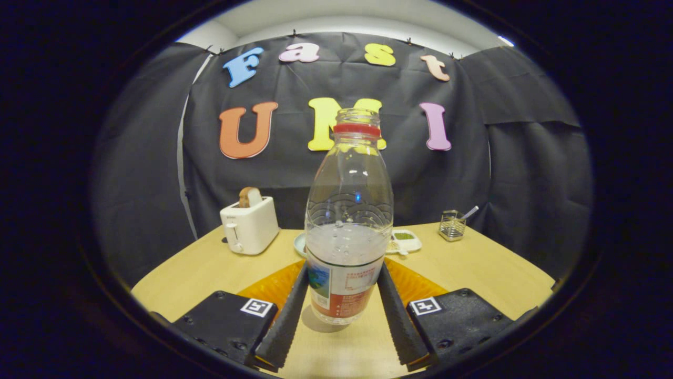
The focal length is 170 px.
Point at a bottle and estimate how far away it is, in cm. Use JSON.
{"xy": [349, 206], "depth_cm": 9.6}
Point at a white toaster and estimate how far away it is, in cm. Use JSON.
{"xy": [251, 222], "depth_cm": 42.8}
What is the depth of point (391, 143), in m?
0.71
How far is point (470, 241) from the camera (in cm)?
45.5
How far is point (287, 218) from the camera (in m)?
0.71
